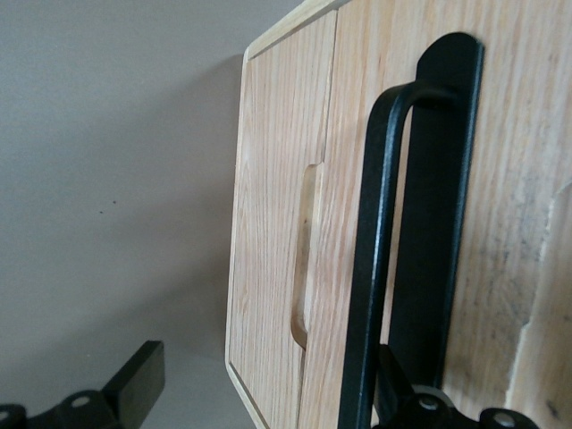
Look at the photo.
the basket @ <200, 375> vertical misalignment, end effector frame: not in view
